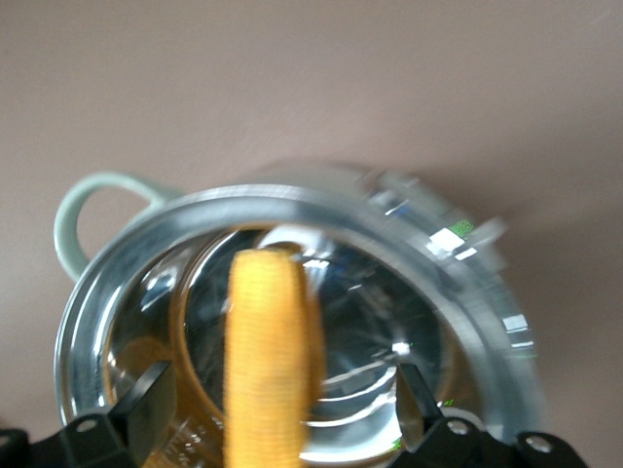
What's the distance from my viewpoint to the corn? Write missing for anything that's not in the picture.
Answer:
~16.9 cm.
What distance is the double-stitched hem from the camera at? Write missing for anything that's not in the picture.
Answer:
missing
what depth is point (110, 401) at
Answer:
~19.5 cm.
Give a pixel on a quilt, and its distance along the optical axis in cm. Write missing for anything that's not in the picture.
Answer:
missing
Are the camera and point (496, 272) separated by more than 59 cm? Return a boolean.
Answer:
False
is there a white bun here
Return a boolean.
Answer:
False
